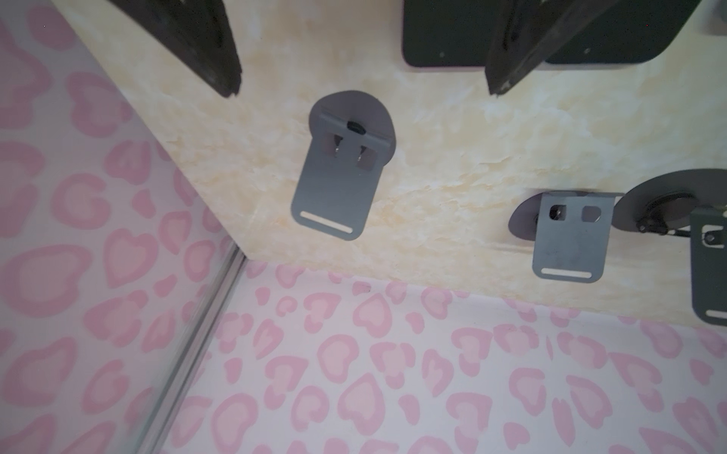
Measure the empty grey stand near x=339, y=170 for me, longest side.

0.116 meters.

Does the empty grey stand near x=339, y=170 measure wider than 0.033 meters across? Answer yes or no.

Yes.

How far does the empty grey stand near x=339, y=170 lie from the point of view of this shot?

0.194 meters.

